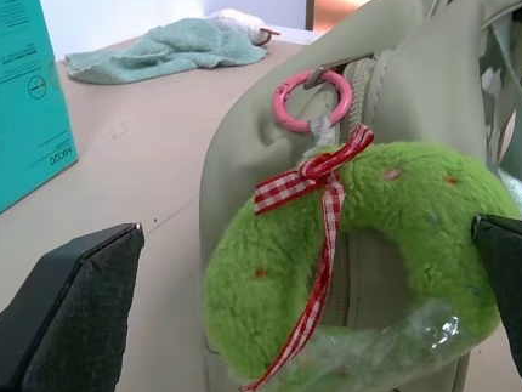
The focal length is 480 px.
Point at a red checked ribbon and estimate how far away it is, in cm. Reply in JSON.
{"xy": [317, 174], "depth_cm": 11.1}
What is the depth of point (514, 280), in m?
0.087
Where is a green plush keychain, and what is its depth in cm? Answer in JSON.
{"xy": [419, 192], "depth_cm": 10.9}
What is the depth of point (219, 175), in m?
0.154
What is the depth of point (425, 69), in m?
0.149
